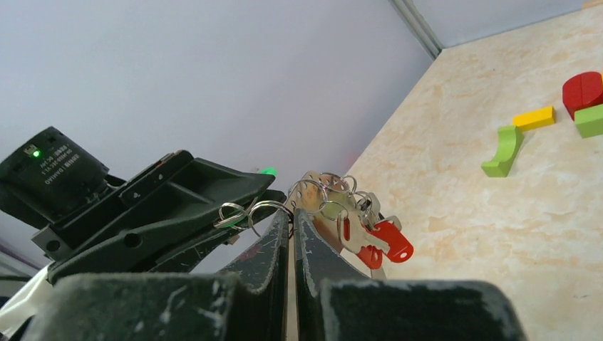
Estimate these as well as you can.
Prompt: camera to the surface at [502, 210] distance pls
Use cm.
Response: 39.4 centimeters

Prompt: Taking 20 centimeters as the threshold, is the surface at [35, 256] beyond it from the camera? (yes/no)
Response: Yes

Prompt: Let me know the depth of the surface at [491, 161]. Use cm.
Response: 42.9 centimeters

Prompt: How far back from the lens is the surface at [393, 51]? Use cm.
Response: 82.7 centimeters

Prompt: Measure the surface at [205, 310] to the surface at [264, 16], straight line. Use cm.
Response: 76.4 centimeters

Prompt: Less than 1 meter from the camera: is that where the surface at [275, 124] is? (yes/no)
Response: Yes

